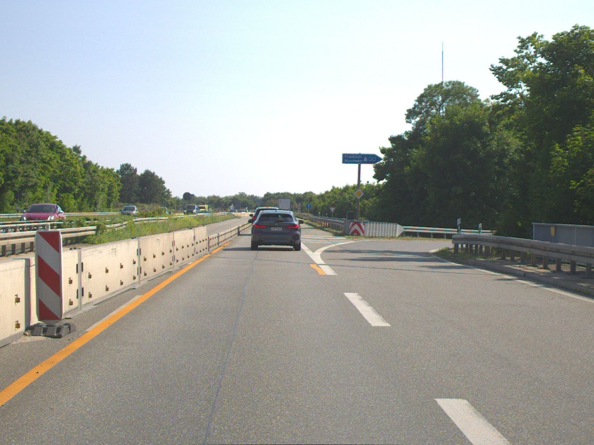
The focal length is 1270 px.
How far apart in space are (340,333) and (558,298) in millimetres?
7094

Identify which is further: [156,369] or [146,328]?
[146,328]

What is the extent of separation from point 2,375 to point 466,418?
4357mm

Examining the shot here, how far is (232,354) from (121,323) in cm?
356

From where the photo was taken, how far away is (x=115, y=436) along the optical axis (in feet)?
27.2

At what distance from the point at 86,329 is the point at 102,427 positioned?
21.9ft

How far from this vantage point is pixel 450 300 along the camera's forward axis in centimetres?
2026

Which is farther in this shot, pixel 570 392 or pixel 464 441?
pixel 570 392

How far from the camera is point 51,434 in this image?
833cm

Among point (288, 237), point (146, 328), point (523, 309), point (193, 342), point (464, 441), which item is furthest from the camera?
point (288, 237)

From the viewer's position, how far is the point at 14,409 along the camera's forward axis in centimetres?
940

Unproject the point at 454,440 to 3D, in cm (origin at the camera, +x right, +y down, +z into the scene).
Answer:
(102, 140, 819)

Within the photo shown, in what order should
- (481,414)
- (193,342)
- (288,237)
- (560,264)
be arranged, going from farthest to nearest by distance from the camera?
(288,237) > (560,264) > (193,342) > (481,414)

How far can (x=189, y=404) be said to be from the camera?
9.59 meters

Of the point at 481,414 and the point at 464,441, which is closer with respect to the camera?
the point at 464,441

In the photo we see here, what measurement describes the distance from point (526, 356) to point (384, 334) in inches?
95.5

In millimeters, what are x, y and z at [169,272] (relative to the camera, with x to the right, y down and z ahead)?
(-2591, 1003, 25745)

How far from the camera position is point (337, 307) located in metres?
18.7

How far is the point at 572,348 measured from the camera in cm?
1374

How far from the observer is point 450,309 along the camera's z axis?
18.6 metres

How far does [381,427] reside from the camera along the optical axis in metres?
8.68

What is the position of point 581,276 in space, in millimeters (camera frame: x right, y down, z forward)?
(5775, 1096, 25799)

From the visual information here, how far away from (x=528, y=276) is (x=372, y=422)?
18.7m
